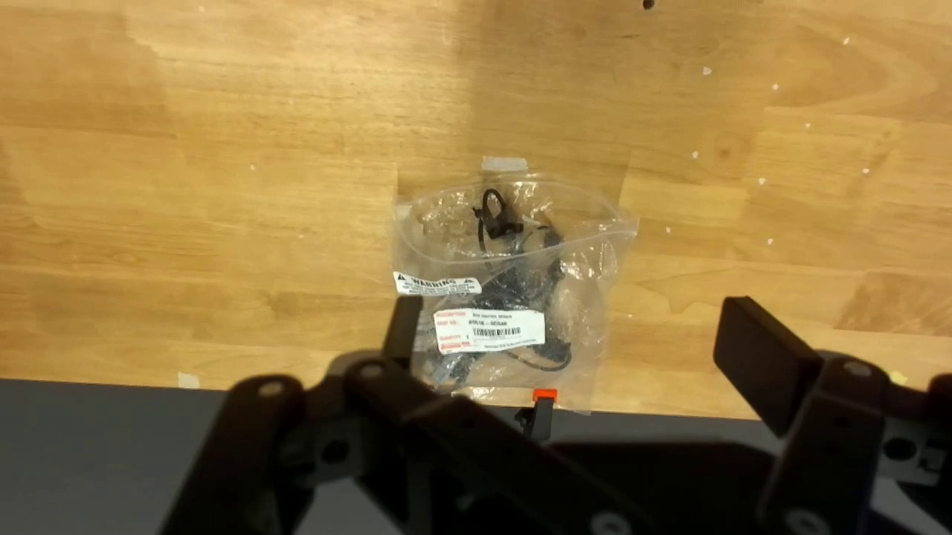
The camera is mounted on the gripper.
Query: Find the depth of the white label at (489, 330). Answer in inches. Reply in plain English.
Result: From the lens, the white label at (489, 330) is about 22.5 inches away.
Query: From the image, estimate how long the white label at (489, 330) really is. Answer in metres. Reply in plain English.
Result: The longest side of the white label at (489, 330) is approximately 0.115 metres.
